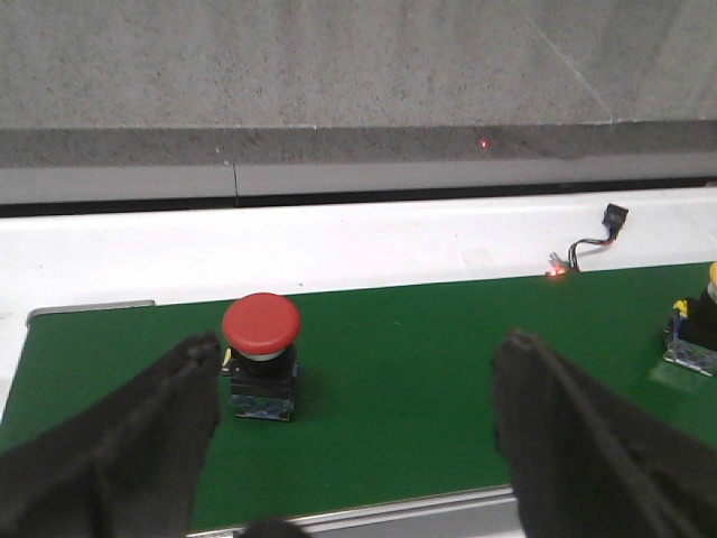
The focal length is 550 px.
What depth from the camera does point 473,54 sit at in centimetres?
63.4

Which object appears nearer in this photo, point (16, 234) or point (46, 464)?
point (46, 464)

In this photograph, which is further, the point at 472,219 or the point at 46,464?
the point at 472,219

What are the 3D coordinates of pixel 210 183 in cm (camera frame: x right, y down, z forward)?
(-14.5, -5.9, 53.5)

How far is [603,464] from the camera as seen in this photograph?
75mm

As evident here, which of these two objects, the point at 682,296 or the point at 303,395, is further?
the point at 682,296

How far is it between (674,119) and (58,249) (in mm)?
605

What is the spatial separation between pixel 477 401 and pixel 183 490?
0.895ft

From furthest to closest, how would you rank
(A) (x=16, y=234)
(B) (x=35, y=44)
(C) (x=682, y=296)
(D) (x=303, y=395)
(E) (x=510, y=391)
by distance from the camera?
(B) (x=35, y=44), (A) (x=16, y=234), (C) (x=682, y=296), (D) (x=303, y=395), (E) (x=510, y=391)

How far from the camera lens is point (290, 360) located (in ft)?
0.964

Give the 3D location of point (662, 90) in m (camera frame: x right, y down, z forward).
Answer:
(0.331, -0.168, 0.605)

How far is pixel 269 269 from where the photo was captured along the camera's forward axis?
494 millimetres

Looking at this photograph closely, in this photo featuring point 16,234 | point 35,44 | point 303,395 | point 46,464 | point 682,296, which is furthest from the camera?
point 35,44

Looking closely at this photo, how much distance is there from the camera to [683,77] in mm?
634

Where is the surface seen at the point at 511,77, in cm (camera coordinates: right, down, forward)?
(16.5, -18.0, 59.8)

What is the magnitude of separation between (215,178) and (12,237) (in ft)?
0.603

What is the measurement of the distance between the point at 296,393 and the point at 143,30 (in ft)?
1.515

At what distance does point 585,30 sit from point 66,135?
62.0 centimetres

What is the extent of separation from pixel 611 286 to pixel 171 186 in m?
0.397

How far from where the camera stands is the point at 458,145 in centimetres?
53.8

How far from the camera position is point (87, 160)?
486 millimetres

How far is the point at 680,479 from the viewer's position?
6.5 cm

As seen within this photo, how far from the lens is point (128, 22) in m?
0.610
